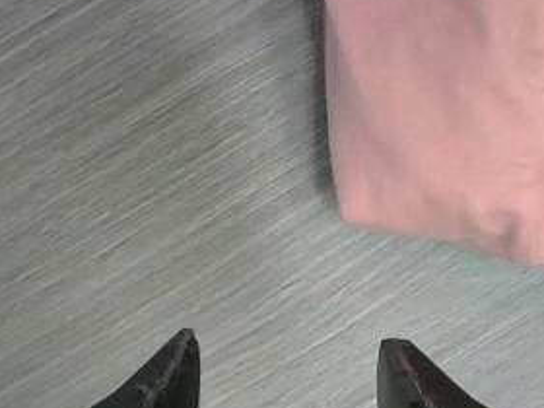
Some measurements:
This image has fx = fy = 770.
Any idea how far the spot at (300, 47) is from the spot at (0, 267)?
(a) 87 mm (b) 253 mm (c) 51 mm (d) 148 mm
d
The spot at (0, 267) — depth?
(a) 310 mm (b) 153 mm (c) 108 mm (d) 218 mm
a
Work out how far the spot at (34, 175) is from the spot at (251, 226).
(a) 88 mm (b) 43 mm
a
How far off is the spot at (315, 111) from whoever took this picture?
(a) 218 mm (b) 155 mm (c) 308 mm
c
